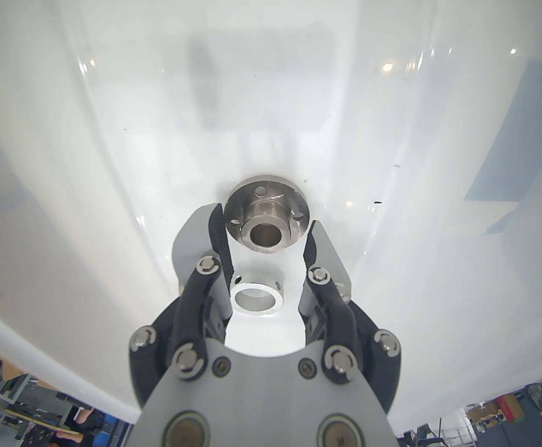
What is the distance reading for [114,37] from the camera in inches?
3.50

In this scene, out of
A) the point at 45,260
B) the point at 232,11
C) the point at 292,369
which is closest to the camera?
the point at 292,369

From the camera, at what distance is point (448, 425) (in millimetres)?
2774

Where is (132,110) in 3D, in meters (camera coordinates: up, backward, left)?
(0.064, -0.108, 0.073)

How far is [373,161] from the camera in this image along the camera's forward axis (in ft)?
0.383

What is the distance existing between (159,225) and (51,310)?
0.395 feet

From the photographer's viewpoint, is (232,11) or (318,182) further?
(318,182)

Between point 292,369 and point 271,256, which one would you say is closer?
point 292,369

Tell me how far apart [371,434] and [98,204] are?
0.634ft

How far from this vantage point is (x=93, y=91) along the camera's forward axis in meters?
0.103

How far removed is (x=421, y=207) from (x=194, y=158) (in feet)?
0.493

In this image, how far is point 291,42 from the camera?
88 mm

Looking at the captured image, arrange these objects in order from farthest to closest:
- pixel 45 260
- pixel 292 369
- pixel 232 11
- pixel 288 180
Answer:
pixel 45 260, pixel 288 180, pixel 232 11, pixel 292 369

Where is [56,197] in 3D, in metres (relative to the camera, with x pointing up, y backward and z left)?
(0.022, -0.145, 0.158)

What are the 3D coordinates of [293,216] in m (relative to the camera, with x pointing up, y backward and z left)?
(0.006, -0.123, -0.018)

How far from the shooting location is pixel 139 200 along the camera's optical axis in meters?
0.142

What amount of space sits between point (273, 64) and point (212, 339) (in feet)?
0.393

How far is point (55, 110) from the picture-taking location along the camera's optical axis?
0.109 meters

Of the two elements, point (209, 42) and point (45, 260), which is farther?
point (45, 260)

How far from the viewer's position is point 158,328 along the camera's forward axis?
0.241ft

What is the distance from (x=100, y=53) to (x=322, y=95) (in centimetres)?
11.4

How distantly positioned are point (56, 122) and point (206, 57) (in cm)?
10.2

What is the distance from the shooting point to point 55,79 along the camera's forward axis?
0.325 ft
